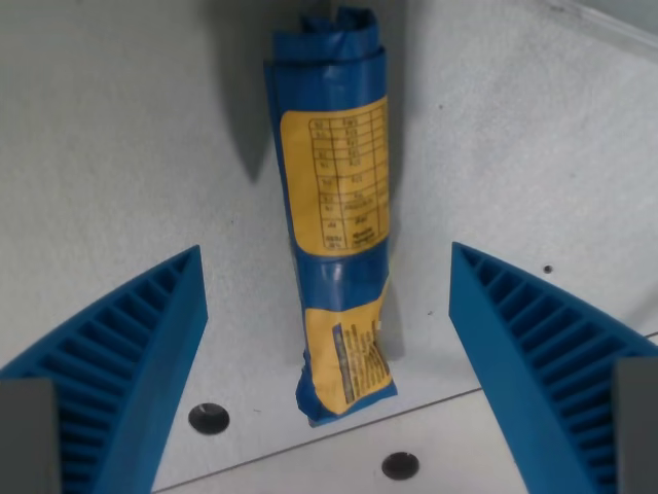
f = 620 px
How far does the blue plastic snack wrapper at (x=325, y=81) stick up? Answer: The blue plastic snack wrapper at (x=325, y=81) stands 34 mm high.
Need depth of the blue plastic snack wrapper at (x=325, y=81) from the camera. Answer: From the lens, the blue plastic snack wrapper at (x=325, y=81) is about 181 mm away.
